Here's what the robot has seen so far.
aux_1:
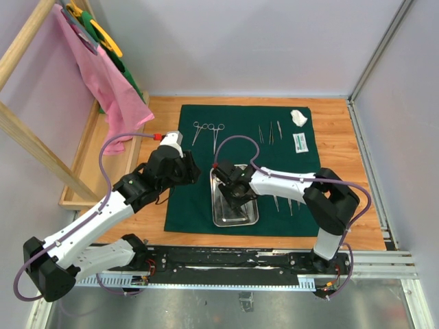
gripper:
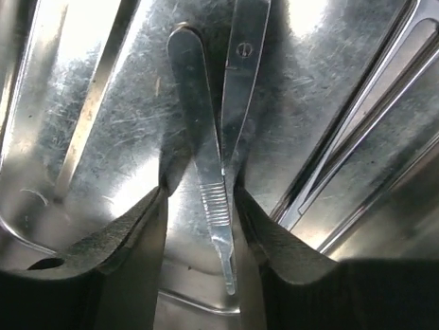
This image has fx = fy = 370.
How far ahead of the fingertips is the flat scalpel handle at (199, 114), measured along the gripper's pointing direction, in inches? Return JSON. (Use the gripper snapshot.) {"value_in": 0.5}
